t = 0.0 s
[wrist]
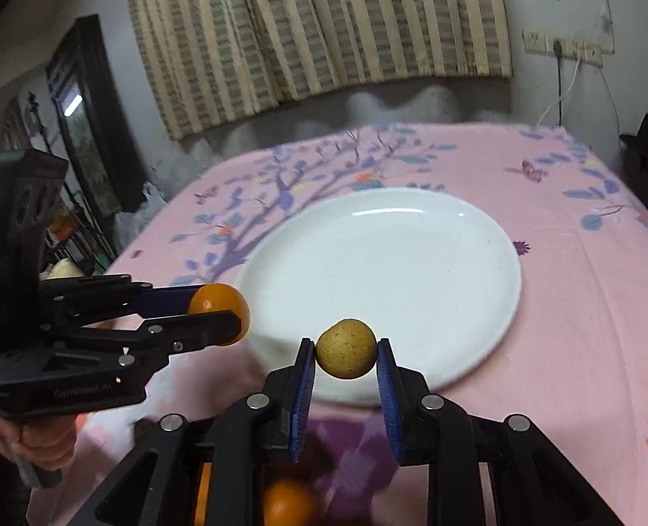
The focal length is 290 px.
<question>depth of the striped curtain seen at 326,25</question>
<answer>Around 737 mm.</answer>
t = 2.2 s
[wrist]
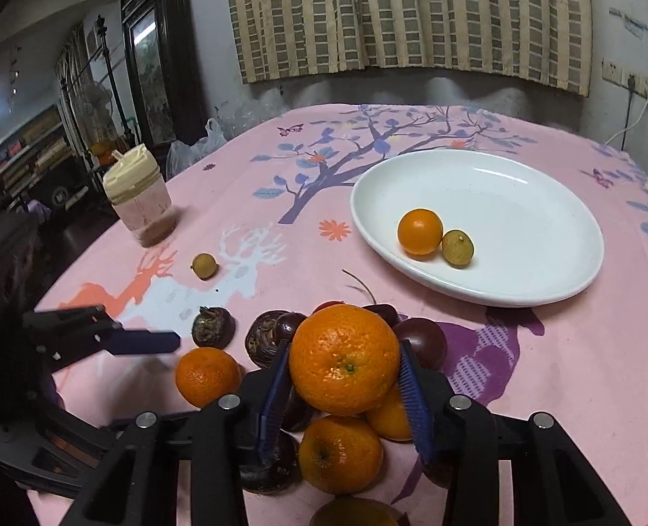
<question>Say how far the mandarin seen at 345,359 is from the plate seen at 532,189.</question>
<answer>Around 322 mm.</answer>
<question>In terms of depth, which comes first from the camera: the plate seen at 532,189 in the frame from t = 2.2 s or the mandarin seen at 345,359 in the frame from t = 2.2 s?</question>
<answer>The mandarin.</answer>
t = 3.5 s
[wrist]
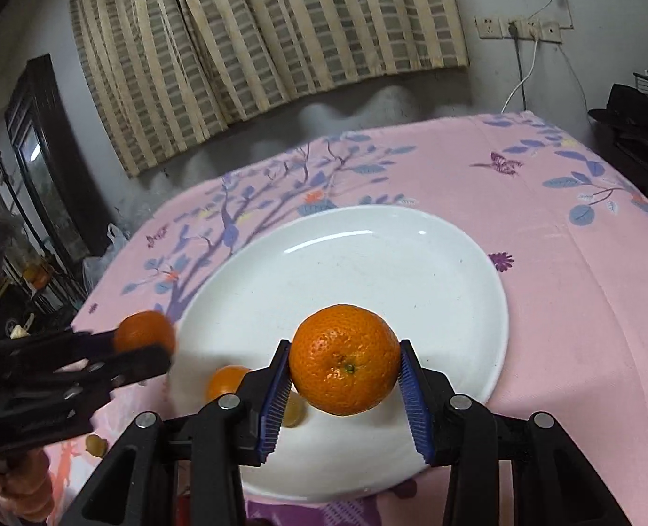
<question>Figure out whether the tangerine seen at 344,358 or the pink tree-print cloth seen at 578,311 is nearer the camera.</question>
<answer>The tangerine.</answer>
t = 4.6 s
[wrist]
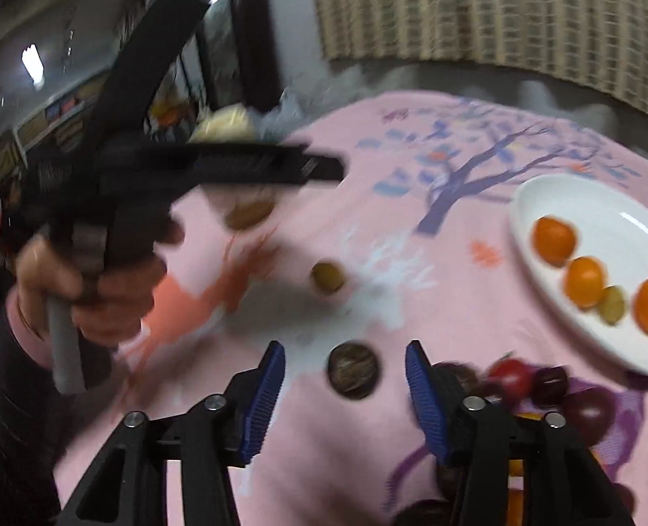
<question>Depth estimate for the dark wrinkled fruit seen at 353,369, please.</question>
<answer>Around 161 mm.</answer>
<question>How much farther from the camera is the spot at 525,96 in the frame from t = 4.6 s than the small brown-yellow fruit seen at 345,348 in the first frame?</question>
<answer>602 mm.</answer>
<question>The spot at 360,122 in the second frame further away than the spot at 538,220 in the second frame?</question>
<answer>Yes.</answer>
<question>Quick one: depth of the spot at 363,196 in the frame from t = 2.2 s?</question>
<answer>Around 282 mm.</answer>
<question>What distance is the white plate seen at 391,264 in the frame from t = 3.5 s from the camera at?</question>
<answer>Around 241 mm.</answer>
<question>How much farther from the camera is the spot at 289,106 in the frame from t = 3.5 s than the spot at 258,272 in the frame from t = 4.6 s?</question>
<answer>653 mm.</answer>
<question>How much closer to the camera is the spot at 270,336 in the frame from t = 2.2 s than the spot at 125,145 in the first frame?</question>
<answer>1048 mm.</answer>
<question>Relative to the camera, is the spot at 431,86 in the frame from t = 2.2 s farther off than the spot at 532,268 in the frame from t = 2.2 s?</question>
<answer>Yes.</answer>
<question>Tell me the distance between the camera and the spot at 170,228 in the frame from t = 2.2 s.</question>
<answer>Around 362 mm.</answer>
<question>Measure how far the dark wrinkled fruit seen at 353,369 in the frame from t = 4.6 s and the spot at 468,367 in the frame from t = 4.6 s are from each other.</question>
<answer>Around 67 mm.</answer>
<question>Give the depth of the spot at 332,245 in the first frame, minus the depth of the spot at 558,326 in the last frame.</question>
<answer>166 mm.</answer>
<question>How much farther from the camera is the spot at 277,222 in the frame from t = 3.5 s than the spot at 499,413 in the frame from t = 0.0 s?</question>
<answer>234 mm.</answer>
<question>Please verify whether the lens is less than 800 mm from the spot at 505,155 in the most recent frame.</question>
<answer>Yes.</answer>
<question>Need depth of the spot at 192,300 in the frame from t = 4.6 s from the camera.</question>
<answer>Around 254 mm.</answer>
